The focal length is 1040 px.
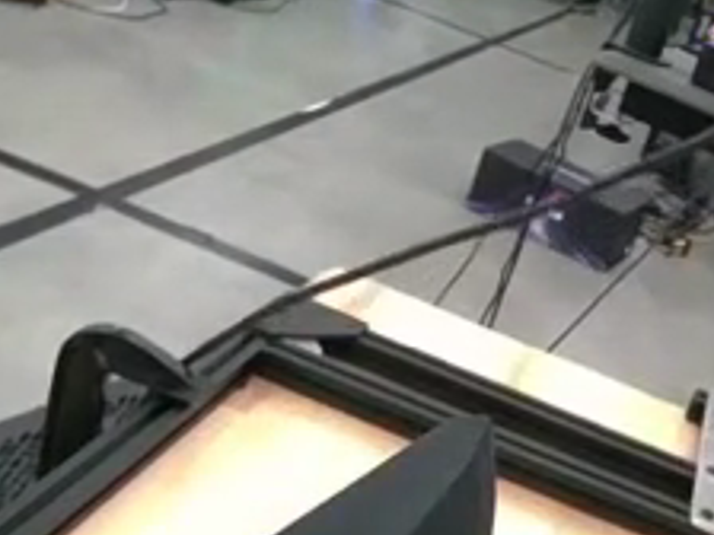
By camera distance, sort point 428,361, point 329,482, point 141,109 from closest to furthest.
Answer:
1. point 329,482
2. point 428,361
3. point 141,109

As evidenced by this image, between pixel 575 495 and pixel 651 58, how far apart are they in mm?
758

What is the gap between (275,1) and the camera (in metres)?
4.880

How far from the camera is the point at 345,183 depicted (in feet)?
10.464

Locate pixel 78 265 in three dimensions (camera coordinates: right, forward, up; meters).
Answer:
(-0.578, 2.430, 0.004)

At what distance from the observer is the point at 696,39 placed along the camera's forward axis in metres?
1.330

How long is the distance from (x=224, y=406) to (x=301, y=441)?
1.90 inches

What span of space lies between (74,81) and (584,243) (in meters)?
1.605

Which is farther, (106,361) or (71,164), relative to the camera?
(71,164)

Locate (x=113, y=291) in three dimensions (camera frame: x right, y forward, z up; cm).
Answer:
(-49.4, 236.8, -5.0)

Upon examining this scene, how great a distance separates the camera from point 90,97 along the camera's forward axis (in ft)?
10.789

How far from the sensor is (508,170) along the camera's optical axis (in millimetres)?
3240

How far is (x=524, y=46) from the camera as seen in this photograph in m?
5.086

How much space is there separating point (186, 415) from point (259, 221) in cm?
223.8

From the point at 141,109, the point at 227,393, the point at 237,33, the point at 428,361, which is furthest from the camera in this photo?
the point at 237,33

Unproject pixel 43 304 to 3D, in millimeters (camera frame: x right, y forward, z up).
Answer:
(-605, 2269, -73)

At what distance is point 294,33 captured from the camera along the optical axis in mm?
4483

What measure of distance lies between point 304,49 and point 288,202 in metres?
1.560

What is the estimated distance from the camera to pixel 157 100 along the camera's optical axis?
3.408 metres

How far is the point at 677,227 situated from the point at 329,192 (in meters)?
1.230

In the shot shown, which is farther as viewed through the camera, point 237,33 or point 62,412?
point 237,33

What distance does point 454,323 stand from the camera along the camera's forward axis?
76.5 cm
